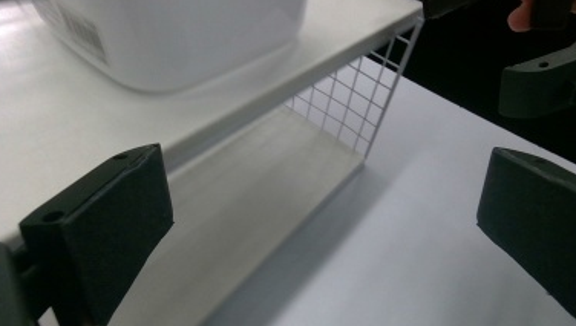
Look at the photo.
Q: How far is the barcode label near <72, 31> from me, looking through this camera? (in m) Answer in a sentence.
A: The barcode label near <72, 31> has a depth from the camera of 0.150 m.
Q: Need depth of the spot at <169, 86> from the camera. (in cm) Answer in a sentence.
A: The camera is separated from the spot at <169, 86> by 15.0 cm.
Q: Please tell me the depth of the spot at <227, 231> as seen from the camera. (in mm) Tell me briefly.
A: The spot at <227, 231> is at a depth of 322 mm.
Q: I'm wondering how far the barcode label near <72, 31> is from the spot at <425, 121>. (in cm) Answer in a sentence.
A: The real-world distance between the spot at <425, 121> and the barcode label near <72, 31> is approximately 45.5 cm.
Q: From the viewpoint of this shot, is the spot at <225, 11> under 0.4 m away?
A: yep
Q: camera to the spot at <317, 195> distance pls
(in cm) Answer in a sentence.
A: From where the picture was taken, the spot at <317, 195> is about 36.1 cm away.
